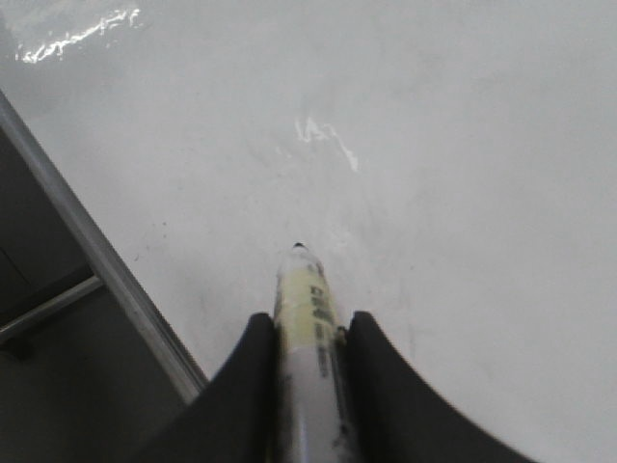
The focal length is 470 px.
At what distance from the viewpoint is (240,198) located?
25.8 cm

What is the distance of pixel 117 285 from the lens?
29.8 cm

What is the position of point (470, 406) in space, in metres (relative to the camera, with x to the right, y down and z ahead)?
(0.064, 0.075, 0.192)

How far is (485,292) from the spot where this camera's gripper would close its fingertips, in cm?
10.2

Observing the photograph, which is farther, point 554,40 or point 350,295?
point 350,295

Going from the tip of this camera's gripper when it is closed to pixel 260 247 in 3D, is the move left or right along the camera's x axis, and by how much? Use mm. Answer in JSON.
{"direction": "left", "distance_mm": 28}

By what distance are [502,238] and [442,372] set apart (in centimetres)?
6.1

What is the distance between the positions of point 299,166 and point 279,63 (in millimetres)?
58

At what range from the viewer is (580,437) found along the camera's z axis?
0.173 m

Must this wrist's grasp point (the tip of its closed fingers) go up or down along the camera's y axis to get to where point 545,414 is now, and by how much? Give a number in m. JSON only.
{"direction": "down", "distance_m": 0.041}

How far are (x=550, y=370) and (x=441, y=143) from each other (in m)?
0.099

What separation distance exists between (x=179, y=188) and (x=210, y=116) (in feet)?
0.153

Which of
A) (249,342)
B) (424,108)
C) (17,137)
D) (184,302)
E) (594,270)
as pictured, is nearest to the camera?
(249,342)

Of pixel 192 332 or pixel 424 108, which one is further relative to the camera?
pixel 192 332

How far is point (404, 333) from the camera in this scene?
0.208 metres

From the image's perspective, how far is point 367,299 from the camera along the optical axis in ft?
0.712

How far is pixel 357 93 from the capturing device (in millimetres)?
226

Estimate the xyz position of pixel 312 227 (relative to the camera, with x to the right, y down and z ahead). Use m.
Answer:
(0.000, 0.003, 0.234)

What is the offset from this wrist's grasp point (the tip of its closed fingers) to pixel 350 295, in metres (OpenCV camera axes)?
(0.017, 0.003, 0.104)

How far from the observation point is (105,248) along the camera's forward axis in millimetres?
313

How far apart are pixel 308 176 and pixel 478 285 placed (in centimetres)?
9.6

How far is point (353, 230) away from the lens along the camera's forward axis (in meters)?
0.223

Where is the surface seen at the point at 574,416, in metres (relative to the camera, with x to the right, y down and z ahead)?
(0.096, 0.071, 0.174)

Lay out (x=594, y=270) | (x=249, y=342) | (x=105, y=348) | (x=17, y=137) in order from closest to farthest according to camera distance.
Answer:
(x=249, y=342), (x=594, y=270), (x=17, y=137), (x=105, y=348)

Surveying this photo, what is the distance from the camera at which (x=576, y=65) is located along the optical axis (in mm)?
180

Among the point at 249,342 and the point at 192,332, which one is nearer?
the point at 249,342
